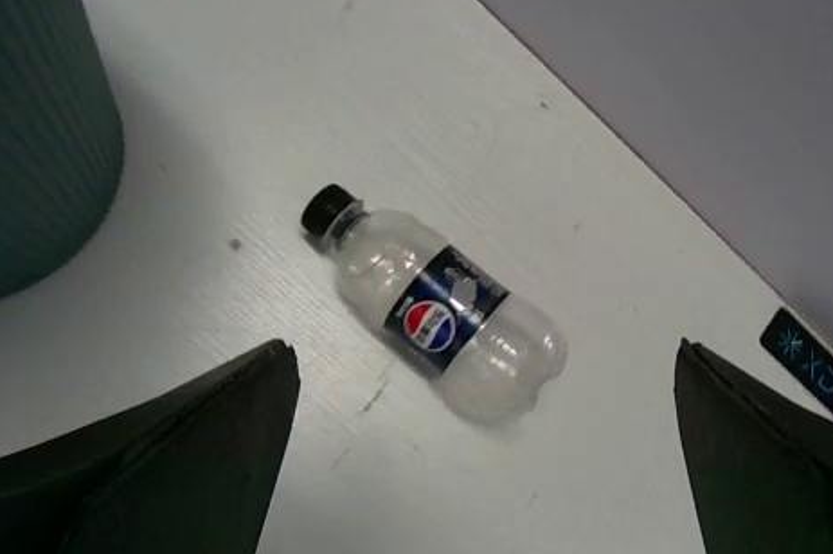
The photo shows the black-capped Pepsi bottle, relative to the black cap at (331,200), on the right.
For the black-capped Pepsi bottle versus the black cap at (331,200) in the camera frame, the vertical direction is down.
